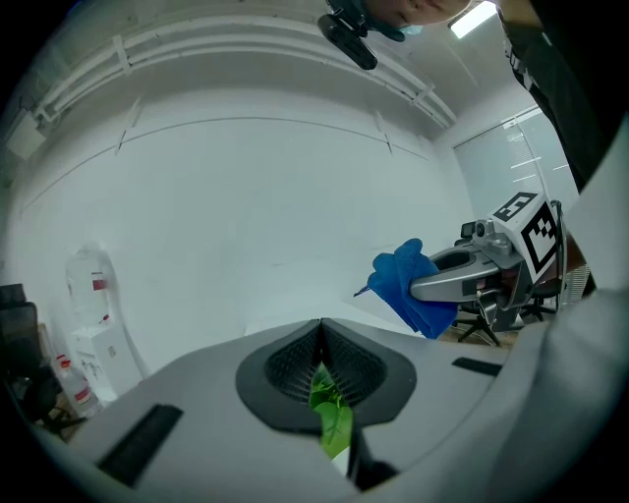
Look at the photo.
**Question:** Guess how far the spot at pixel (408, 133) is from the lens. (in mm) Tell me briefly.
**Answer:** 1475 millimetres, roughly.

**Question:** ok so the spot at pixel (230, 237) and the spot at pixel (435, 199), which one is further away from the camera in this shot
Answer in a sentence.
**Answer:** The spot at pixel (435, 199) is deeper.

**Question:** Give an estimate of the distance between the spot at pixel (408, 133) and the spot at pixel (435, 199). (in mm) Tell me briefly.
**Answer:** approx 973 millimetres

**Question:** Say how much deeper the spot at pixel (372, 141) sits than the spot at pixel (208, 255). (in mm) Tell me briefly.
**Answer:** 492 millimetres farther.

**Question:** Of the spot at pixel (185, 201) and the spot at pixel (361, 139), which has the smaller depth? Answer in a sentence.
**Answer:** It's the spot at pixel (185, 201).

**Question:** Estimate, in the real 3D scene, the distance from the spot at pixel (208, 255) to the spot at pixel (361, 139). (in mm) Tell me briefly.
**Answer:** Estimated: 1514 millimetres.

